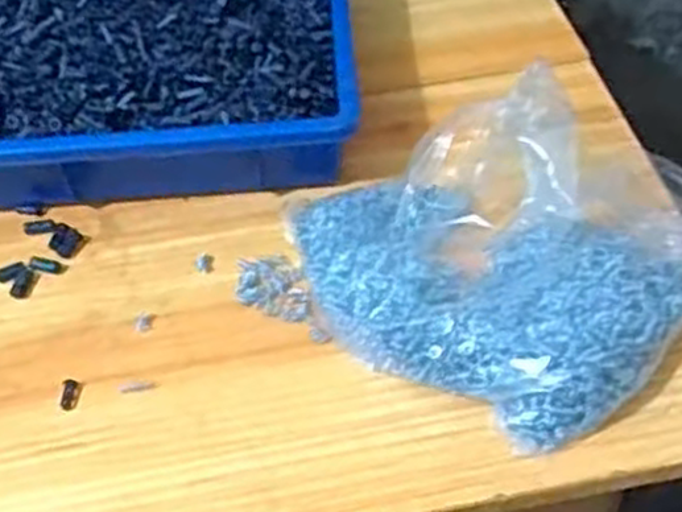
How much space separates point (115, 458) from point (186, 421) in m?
0.04

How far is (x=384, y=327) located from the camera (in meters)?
0.49

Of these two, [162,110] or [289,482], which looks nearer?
[289,482]

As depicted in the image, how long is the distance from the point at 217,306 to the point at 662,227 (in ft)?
0.85

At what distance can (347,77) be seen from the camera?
587 millimetres

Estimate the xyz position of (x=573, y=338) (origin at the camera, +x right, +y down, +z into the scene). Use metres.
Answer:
(0.116, 0.041, 0.469)

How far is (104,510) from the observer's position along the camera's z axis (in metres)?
0.47

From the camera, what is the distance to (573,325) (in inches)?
18.69

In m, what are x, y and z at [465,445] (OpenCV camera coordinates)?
(0.062, 0.095, 0.471)

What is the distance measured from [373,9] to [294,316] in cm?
30.0

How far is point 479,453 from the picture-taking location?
468 mm

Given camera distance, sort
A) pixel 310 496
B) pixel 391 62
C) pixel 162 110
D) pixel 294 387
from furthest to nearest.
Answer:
1. pixel 391 62
2. pixel 162 110
3. pixel 294 387
4. pixel 310 496

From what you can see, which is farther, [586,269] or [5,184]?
[5,184]

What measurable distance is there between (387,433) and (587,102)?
0.31 metres

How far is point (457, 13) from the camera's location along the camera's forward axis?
0.74m

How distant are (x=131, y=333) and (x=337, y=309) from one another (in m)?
0.12

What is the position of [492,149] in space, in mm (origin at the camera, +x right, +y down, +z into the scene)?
(95, -66, 585)

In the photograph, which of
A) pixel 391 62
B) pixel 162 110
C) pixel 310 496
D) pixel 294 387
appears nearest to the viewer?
pixel 310 496

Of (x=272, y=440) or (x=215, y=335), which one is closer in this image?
(x=272, y=440)

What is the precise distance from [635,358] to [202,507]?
0.750ft

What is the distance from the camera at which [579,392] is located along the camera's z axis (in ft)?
1.52

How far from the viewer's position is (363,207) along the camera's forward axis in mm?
558

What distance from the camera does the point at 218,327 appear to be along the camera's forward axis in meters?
0.54
